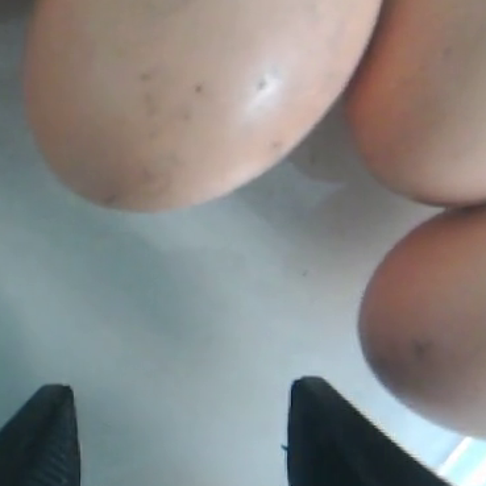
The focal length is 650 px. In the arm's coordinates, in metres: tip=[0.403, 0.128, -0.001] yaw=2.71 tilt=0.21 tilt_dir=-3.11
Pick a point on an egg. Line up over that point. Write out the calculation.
Egg: at (202, 77)
Where the gripper would land: (163, 388)
Error right in the image ≈ -0.005 m, ignoring height (the point only appears right of the landing spot because of the viewpoint)
Error up in the image ≈ 0.064 m
Image right, in the arm's axes = (cos(yaw), sin(yaw)) = (cos(2.71), sin(2.71)) = (-0.908, 0.418)
Image up, in the arm's axes = (-sin(yaw), cos(yaw)) = (-0.418, -0.908)
Move = error right × image right + error up × image up = -0.005 × (-0.908, 0.418) + 0.064 × (-0.418, -0.908) = (-0.022, -0.060) m
Goal = tip + move = (0.403, 0.128) + (-0.022, -0.060) = (0.381, 0.068) m
Distance to move = √((-0.022)² + (-0.060)²) = 0.064 m
Already lined up (within 0.02 m)? 0.064 ≥ 0.02, so no
